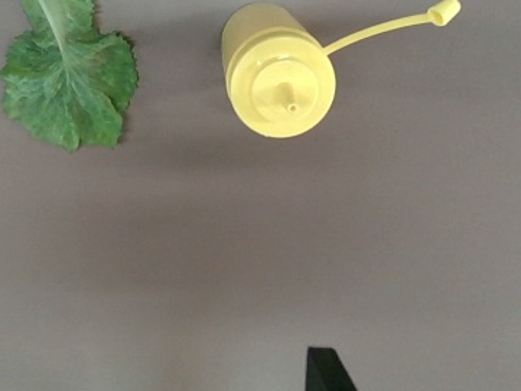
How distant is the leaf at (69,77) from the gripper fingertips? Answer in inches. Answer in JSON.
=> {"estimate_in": 13.6}
